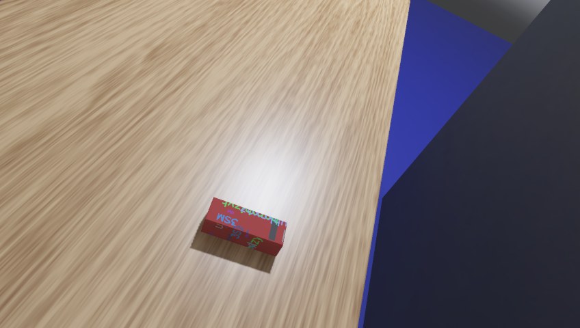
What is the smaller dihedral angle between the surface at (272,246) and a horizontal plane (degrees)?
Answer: 89°
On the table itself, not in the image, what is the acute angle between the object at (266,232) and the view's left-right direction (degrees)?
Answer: 9°
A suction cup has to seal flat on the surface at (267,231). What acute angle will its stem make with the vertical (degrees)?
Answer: 0°
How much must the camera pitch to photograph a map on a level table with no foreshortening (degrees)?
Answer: 48°
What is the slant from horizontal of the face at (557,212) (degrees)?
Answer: 90°
